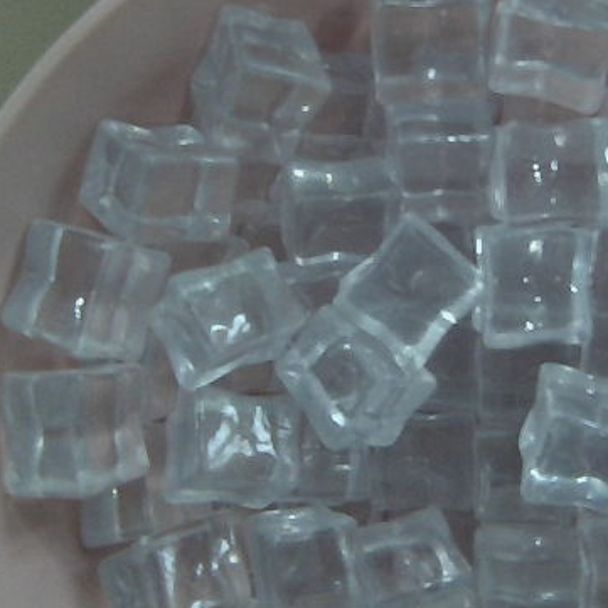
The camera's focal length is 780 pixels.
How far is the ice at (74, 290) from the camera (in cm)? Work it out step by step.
Actual size ≈ 2.5 cm
Edge pixels: (21, 273), (149, 315)
Size in pixels = √((149 − 21)² + (315 − 273)²) = 135 px
Depth = focal length × actual size / size in pixels = 780 × 2.5 / 135 = 14.4 cm
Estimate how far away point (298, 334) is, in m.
0.161
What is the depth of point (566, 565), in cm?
16.4
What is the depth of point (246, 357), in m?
0.160
